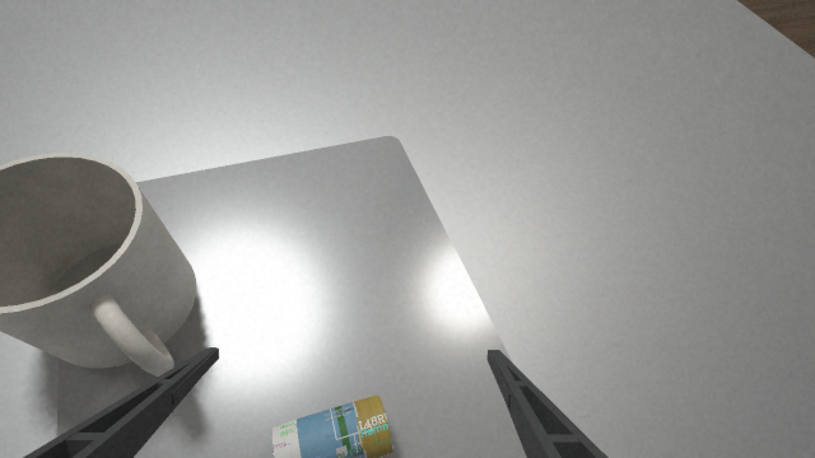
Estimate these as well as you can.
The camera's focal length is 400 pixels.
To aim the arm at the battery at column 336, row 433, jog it 0.018 meters to the left and 0.074 meters down.
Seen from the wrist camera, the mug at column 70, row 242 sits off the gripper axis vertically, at 0.018 meters up.
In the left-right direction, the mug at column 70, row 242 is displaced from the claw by 0.198 meters to the left.
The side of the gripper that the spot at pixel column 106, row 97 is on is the left.
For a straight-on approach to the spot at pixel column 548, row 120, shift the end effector 0.173 meters to the right and 0.116 meters up.
